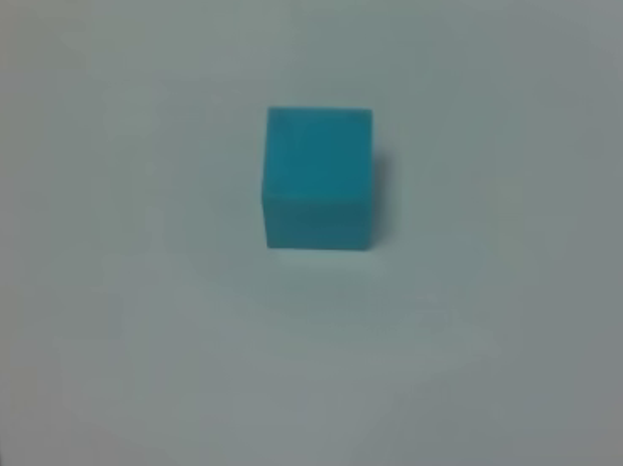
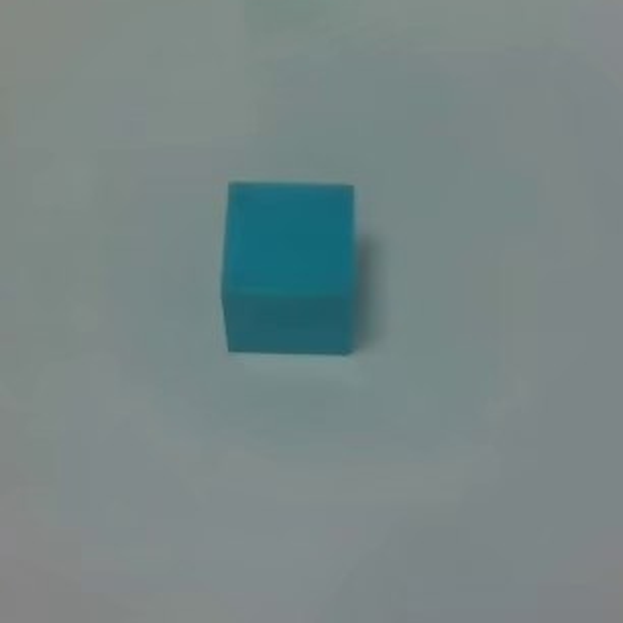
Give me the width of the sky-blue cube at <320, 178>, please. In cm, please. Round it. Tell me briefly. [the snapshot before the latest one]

Approximately 4 cm.

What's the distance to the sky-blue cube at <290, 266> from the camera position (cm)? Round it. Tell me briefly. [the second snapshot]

38 cm or so.

